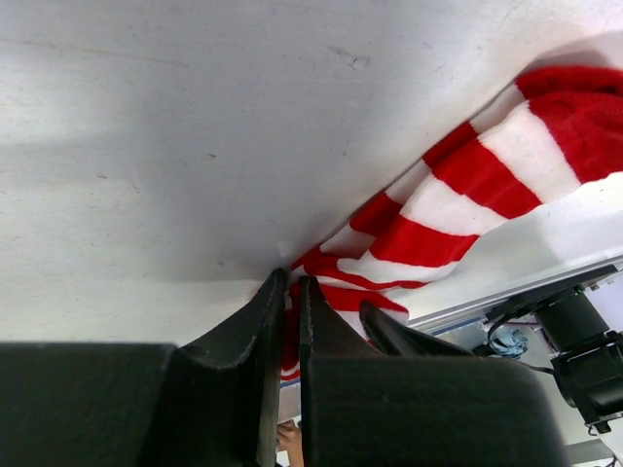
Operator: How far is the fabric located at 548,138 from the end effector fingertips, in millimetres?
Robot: 95 millimetres.
